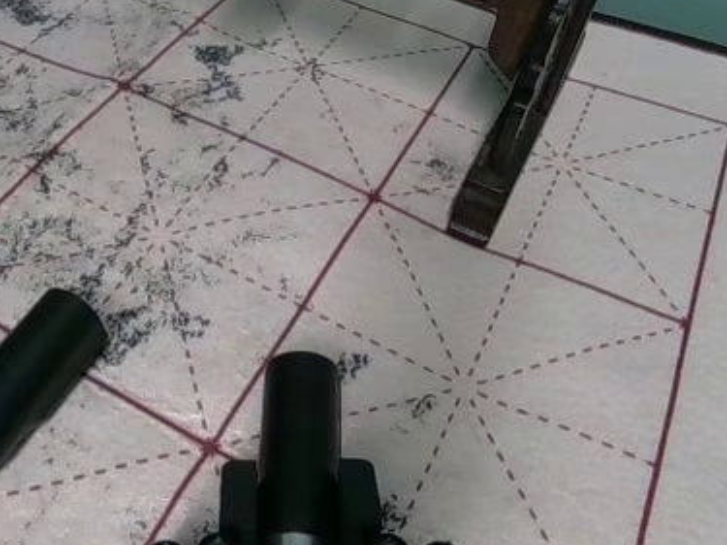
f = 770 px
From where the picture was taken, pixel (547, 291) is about 23.7 centimeters away.
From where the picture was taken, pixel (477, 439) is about 20.4 centimeters away.
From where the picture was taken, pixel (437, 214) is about 25.1 centimeters away.
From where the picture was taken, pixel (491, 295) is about 23.3 centimeters away.
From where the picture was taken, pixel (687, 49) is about 32.2 centimeters away.
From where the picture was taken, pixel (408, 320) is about 22.4 centimeters away.
